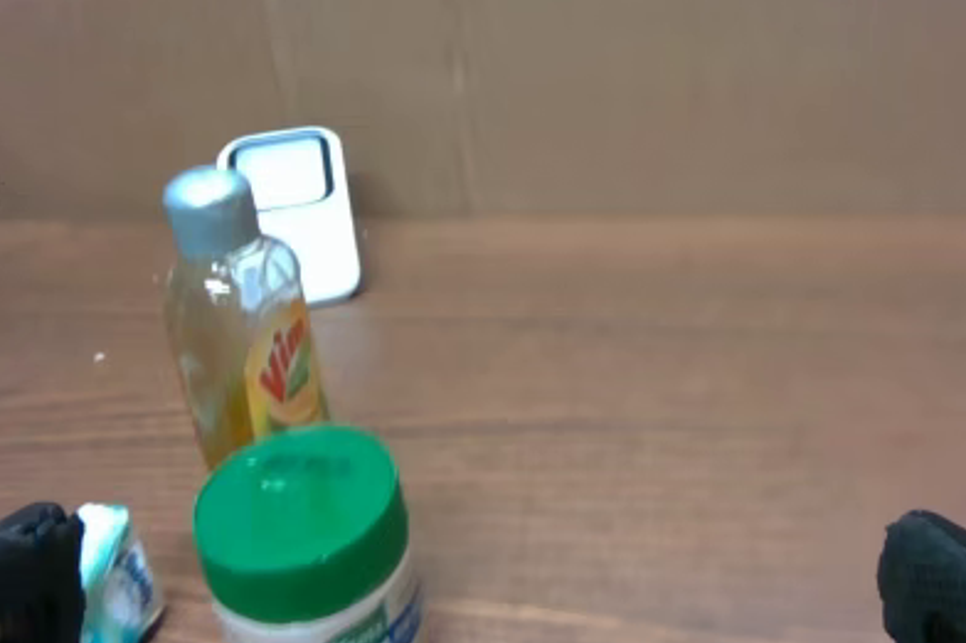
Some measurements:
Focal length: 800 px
[request] Give me the width of the ribbed green screw lid seen at 301,518, please. Roughly is fine. Reply in plain English.
[reply] About 6 centimetres across.
